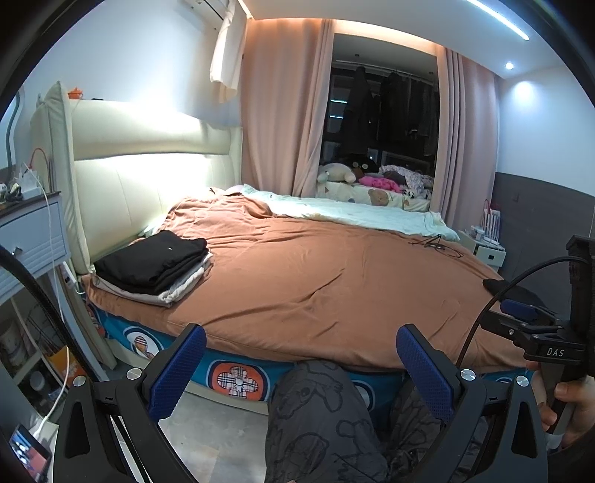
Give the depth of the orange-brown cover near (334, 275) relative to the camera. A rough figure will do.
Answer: It's roughly 75 centimeters from the lens.
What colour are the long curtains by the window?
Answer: Pale pink
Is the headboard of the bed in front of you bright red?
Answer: No, it's cream.
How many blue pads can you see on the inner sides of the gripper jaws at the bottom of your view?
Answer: There are two blue pads, one on each jaw.
